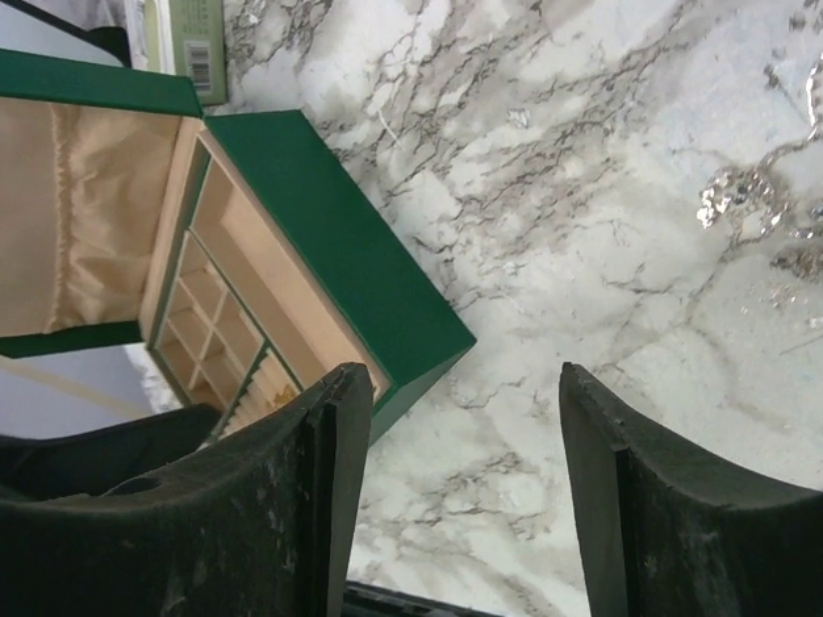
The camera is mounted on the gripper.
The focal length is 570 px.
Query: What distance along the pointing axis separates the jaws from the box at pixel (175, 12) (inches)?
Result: 10.1 in
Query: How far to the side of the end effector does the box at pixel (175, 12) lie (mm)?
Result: 171 mm left
